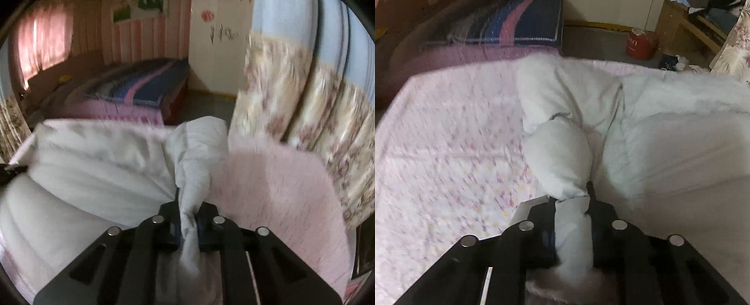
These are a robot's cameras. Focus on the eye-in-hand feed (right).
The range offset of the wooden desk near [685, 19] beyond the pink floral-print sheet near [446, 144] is 0.78 m.
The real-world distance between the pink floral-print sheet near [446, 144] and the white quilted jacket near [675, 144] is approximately 0.23 m.
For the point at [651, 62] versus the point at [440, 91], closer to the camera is the point at [440, 91].
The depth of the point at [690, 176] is 0.13 m.
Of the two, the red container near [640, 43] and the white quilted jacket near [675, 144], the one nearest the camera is the white quilted jacket.
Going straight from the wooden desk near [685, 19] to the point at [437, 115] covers 1.69 m.
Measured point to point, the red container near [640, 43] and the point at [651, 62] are 0.23 m apart.
